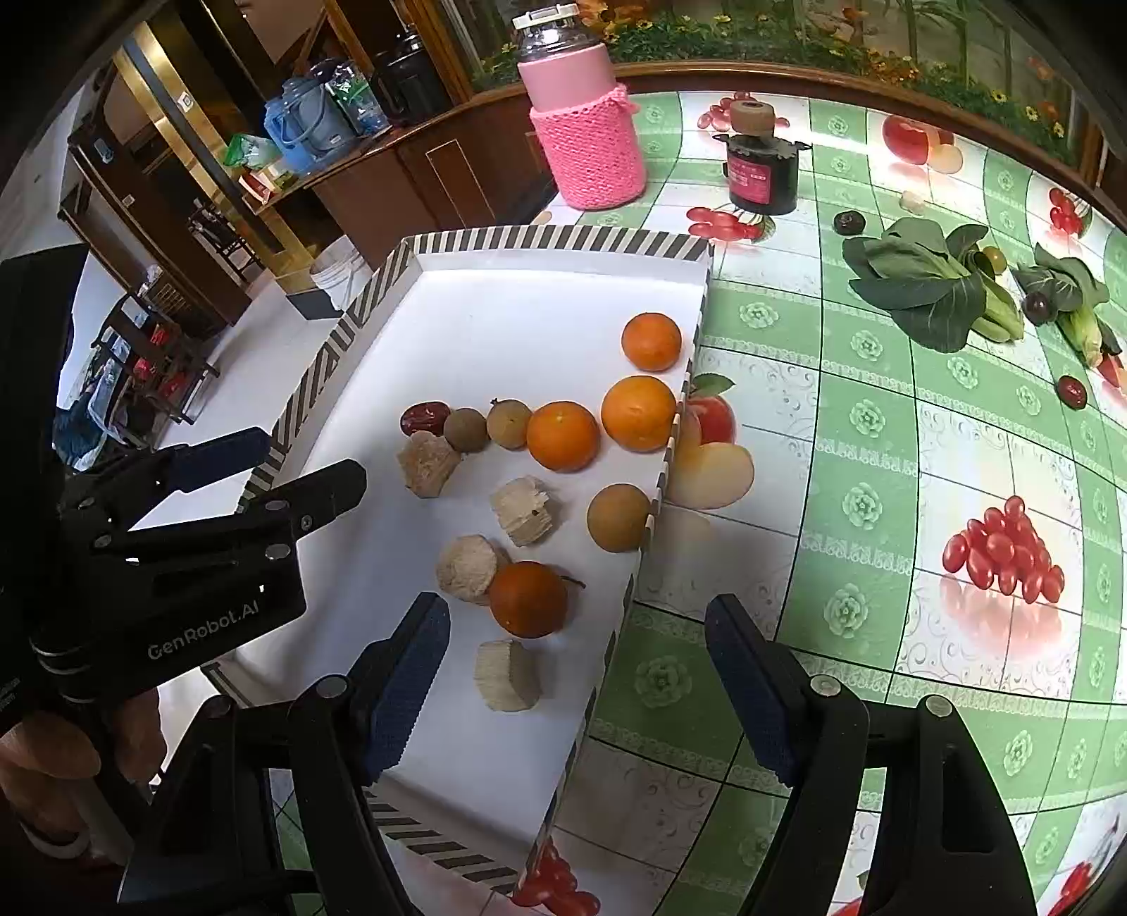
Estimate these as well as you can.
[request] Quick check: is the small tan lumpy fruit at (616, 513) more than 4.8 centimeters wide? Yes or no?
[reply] no
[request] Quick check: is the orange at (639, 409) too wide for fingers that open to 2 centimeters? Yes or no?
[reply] yes
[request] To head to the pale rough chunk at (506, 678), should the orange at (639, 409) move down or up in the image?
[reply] down
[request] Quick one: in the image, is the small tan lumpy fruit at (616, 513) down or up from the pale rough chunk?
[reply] up
